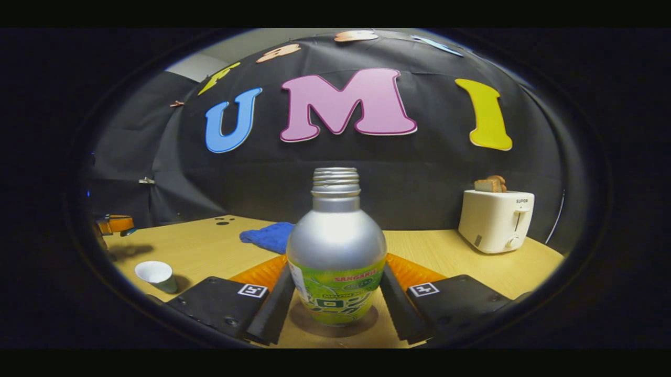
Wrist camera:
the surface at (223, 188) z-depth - 53.6 cm
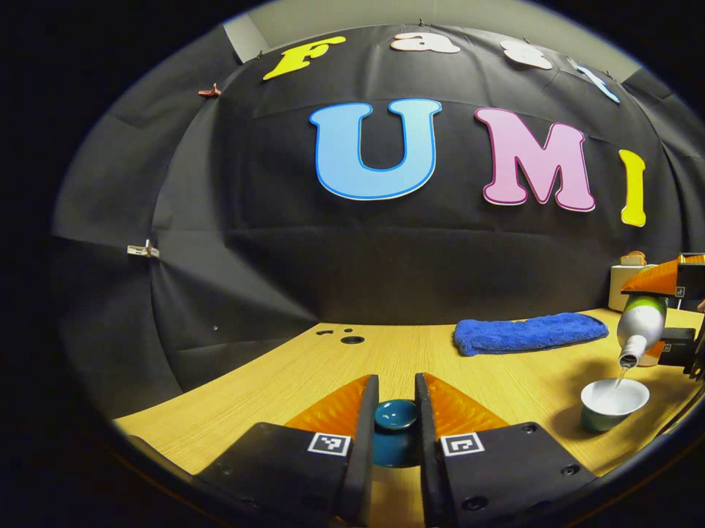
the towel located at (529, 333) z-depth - 36.4 cm
